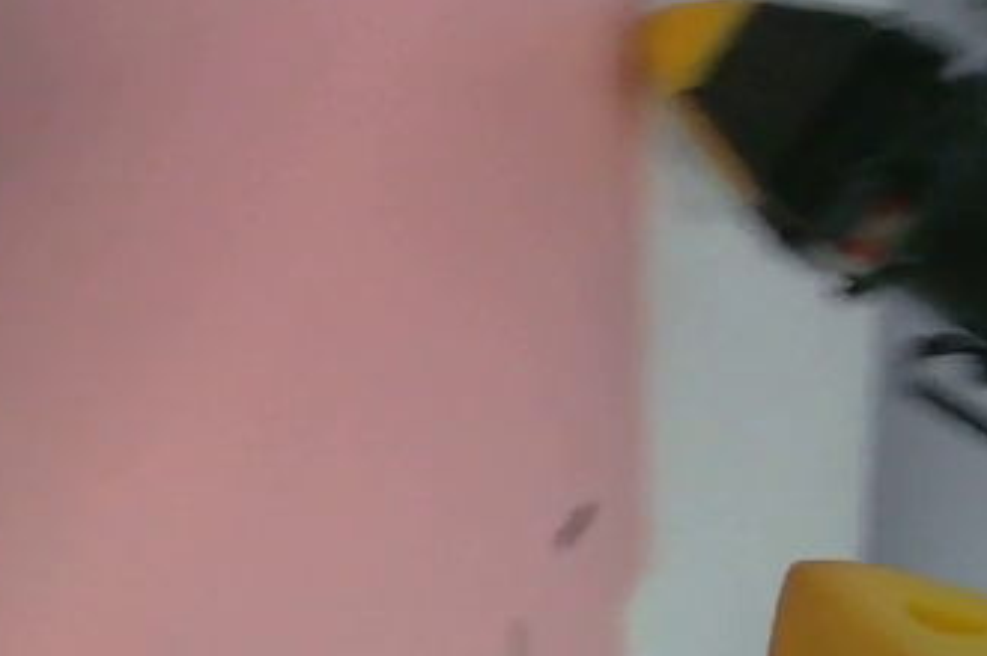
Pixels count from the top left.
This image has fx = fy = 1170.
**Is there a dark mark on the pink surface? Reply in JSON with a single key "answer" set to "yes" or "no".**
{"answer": "yes"}

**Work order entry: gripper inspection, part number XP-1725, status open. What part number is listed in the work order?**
XP-1725

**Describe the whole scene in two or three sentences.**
A blurry pink surface with a small dark smudge fills most of the view, and a pale whitish strip runs down beside it. On the right, a black part with a yellow tip reaches in from the top, and a smooth yellow piece shows at the bottom corner.

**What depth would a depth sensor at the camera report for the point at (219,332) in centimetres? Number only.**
22.7

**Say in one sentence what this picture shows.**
It is a blurry close-up of a plain pink surface next to a pale strip, with black and yellow parts that look like a gripper's at the right edge.

